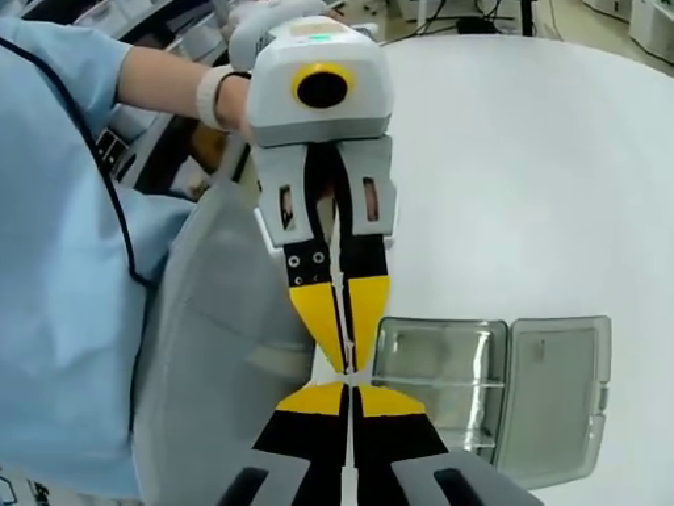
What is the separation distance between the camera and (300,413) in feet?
0.264

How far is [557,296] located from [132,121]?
1.683 meters

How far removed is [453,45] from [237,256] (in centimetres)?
59.4

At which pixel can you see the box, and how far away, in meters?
[456, 391], 0.229 meters

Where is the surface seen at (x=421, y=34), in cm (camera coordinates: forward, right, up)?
(49.3, 19.3, 52.7)

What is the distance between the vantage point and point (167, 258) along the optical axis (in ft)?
0.782

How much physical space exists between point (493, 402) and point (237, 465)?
0.792 ft

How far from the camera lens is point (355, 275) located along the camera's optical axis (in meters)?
0.141

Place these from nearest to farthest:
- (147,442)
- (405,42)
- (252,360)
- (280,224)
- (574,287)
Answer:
(280,224)
(147,442)
(574,287)
(252,360)
(405,42)

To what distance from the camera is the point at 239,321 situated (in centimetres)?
29.5

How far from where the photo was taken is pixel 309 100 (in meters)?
0.114

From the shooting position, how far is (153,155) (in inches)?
40.74

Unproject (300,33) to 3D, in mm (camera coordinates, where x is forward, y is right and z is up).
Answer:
(101, -19, 104)

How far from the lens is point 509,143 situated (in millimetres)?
307

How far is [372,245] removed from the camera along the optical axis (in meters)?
0.145

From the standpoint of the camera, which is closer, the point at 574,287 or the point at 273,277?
the point at 574,287

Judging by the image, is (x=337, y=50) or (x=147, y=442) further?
(x=147, y=442)

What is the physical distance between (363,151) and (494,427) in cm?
24.6
